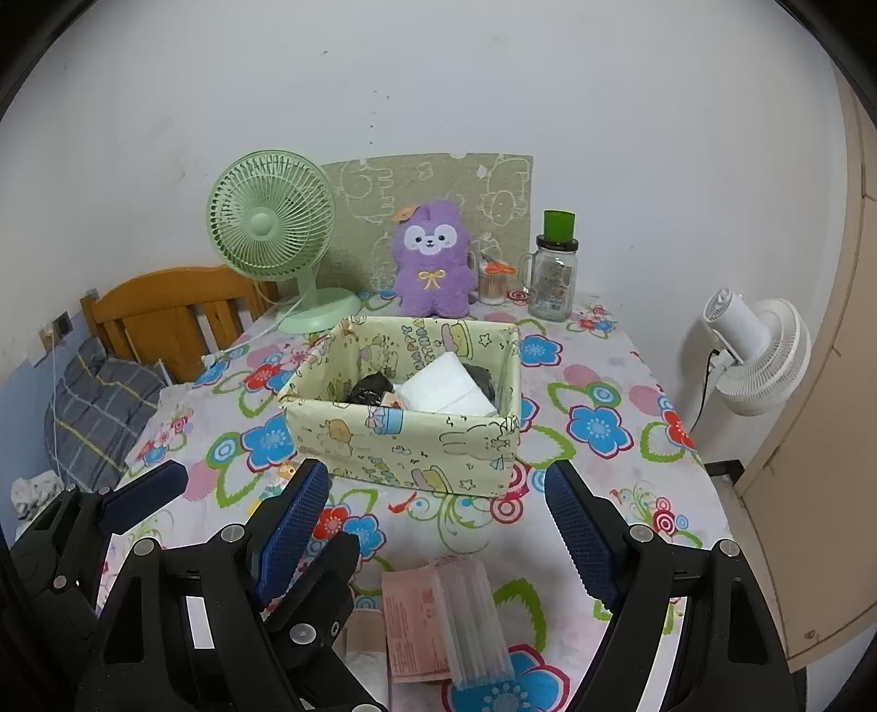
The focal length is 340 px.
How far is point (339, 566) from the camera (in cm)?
9.2
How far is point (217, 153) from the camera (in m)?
0.515
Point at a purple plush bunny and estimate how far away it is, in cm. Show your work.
Location: (431, 246)
Edges: (397, 265), (466, 257)
Span in the image = √((466 − 397)² + (265 − 257)²) = 69 px
Real span ≈ 12.0 cm
Distance from the camera = focal length × real span ÷ span in the image = 340 × 12.0 ÷ 69 = 59.1 cm
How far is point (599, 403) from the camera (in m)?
0.379
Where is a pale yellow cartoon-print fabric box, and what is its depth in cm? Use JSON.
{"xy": [388, 446], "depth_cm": 25.5}
